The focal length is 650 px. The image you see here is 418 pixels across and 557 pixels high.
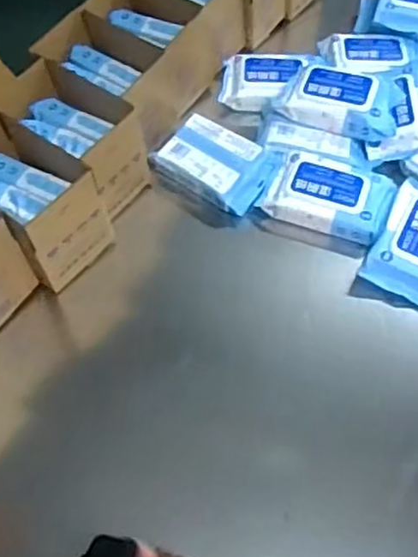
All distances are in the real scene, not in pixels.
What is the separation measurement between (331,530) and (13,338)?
436 mm

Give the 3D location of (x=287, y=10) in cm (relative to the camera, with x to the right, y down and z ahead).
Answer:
(14.3, -48.7, 112.7)

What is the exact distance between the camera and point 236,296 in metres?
0.861

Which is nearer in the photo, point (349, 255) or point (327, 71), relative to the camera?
point (349, 255)

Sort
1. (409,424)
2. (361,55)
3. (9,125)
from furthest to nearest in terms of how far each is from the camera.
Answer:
1. (361,55)
2. (9,125)
3. (409,424)

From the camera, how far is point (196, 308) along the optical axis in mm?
871

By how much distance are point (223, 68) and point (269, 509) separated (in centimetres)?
67.0

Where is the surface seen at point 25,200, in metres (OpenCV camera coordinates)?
(-0.223, -0.097, 0.792)

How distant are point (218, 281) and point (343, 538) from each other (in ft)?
1.120

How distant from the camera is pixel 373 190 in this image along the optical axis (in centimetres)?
88.9

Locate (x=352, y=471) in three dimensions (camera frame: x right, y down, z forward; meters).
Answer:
(0.153, 0.201, 0.713)

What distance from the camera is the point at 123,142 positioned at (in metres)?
0.814

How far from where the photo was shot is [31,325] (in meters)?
0.863

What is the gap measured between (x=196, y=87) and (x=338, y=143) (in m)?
0.243

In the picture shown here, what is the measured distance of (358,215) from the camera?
2.829 feet

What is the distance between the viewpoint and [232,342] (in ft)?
2.713

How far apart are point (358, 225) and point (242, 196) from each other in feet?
0.533

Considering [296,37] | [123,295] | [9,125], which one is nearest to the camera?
[9,125]

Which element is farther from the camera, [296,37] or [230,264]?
[296,37]

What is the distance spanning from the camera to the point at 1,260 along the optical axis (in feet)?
2.492

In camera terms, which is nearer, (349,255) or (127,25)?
(349,255)

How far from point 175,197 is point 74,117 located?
18.4 centimetres

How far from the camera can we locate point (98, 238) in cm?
84.0
